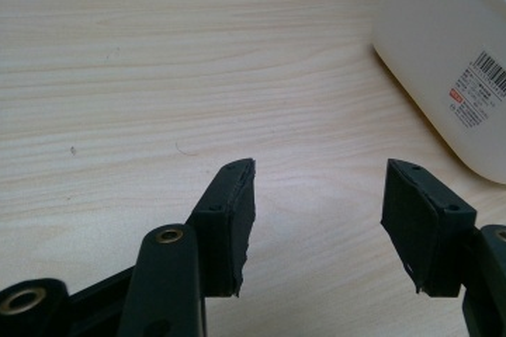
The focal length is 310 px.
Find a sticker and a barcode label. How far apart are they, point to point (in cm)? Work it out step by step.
Sticker: at (484, 84), depth ≈ 15.3 cm
Barcode label: at (484, 63), depth ≈ 15.1 cm
Offset in the image plane ≈ 1.0 cm
Depth offset = 15.3 - 15.1 = 0.2 cm
Total distance = sqrt(offset in the image plane^2 + depth offset^2) = sqrt(1.0^2 + 0.2^2) = 1.0 cm
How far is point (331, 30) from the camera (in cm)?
25.9
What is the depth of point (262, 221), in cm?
15.0
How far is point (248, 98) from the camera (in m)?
0.197
